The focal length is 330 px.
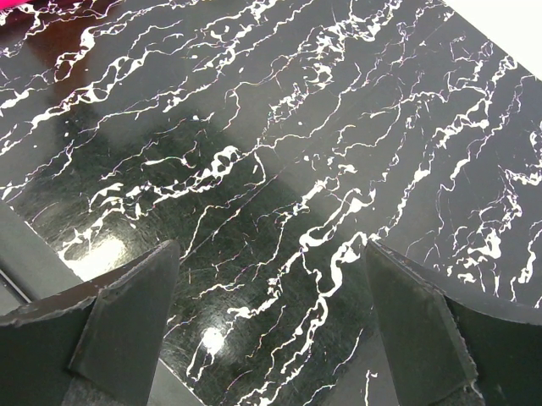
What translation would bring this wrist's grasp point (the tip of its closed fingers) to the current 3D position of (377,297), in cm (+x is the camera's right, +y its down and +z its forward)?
(4.3, 1.7, -1.6)

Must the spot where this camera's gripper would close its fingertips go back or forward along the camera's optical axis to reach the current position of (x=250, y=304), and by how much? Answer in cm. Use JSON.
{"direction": "forward", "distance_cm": 17.0}

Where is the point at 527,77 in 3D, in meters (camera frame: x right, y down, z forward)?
(0.431, -0.221, 0.559)

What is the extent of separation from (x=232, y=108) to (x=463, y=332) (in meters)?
0.365

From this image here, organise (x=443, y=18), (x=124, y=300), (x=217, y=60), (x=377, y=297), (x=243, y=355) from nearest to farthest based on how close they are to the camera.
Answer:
1. (x=124, y=300)
2. (x=377, y=297)
3. (x=243, y=355)
4. (x=217, y=60)
5. (x=443, y=18)

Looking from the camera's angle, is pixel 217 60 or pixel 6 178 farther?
pixel 217 60

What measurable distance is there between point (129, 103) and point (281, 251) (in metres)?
0.234

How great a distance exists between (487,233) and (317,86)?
289 mm

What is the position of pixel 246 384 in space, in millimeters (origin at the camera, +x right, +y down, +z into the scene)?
(-25, 159, 294)

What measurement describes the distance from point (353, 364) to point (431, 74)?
16.92 inches

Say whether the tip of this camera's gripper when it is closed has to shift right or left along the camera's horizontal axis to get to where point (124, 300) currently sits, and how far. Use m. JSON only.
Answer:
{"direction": "left", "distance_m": 0.042}

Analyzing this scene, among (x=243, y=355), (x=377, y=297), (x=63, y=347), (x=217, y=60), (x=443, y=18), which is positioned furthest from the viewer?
(x=443, y=18)

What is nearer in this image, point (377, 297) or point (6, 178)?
point (377, 297)

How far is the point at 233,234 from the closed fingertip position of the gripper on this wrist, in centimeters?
19.5

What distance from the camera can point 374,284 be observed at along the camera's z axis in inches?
5.37

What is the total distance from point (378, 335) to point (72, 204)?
0.328 meters

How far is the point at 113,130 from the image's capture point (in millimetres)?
350

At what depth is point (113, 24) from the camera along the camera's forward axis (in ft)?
1.309

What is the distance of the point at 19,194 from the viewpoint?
12.02 inches

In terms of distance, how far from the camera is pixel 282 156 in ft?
1.271

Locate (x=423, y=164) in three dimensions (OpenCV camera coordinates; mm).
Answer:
(195, -55, 432)

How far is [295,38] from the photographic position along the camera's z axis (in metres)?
0.461

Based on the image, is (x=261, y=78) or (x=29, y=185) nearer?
(x=29, y=185)

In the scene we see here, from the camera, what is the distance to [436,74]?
1.658ft

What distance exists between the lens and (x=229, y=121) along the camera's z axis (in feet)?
1.271

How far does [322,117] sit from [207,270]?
23.8 cm

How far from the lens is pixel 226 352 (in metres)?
0.299
